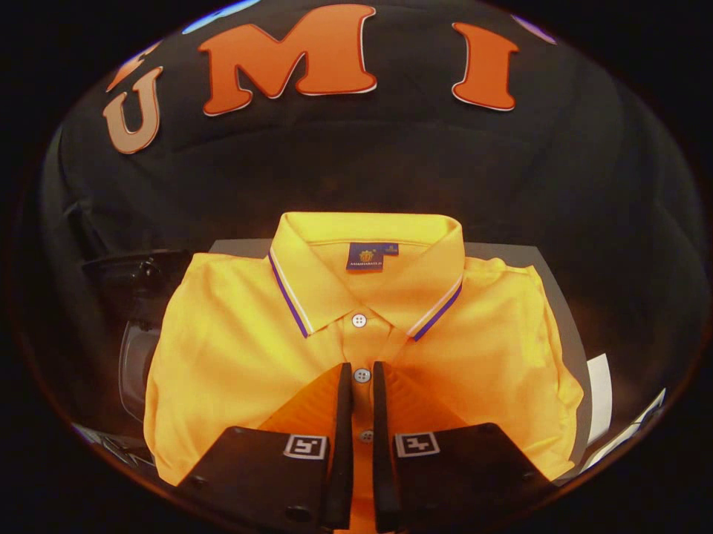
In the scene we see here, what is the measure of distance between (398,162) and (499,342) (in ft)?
1.600

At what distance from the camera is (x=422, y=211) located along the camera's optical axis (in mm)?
611

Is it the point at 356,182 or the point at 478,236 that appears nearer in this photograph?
the point at 356,182

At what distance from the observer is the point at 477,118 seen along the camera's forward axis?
0.380 metres

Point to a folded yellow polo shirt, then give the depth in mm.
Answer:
(238, 355), 154 mm

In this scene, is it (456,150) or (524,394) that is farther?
(456,150)

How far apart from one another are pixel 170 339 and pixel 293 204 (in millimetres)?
506

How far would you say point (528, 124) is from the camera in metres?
0.359

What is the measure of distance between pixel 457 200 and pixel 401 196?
158mm

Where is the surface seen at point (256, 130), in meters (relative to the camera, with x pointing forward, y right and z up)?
(0.408, -0.222, 0.347)

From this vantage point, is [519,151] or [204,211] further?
[204,211]

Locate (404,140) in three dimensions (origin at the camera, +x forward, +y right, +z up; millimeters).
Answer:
(450, 103, 321)

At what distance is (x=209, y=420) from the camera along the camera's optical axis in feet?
0.358

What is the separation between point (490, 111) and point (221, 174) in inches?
26.42

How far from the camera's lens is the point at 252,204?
576 mm

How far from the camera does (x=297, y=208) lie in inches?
23.53

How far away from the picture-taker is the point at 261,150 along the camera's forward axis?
0.454 meters

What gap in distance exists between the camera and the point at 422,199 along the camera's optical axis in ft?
1.904

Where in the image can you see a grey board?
(559, 311)
